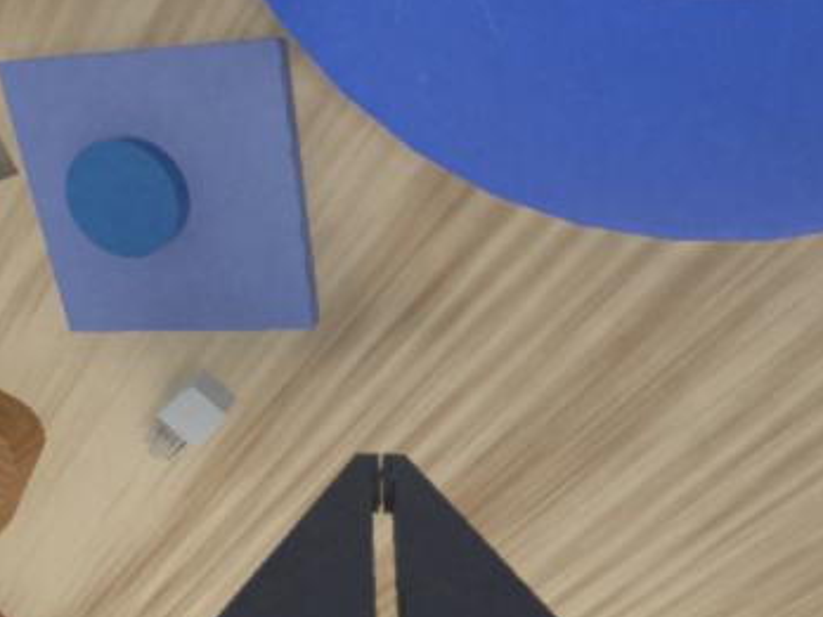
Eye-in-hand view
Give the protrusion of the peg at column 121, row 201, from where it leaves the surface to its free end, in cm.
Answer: 0.8 centimetres.
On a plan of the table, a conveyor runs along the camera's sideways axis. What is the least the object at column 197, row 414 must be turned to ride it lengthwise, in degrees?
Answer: 44°.
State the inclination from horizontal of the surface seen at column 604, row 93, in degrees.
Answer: 19°.
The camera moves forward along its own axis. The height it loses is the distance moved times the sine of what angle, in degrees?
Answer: 66°.
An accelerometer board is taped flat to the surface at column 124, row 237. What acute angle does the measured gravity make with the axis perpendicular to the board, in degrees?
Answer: 0°.
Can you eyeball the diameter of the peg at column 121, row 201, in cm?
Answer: 3.3 centimetres.
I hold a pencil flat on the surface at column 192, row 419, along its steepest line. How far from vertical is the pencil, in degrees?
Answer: 88°.
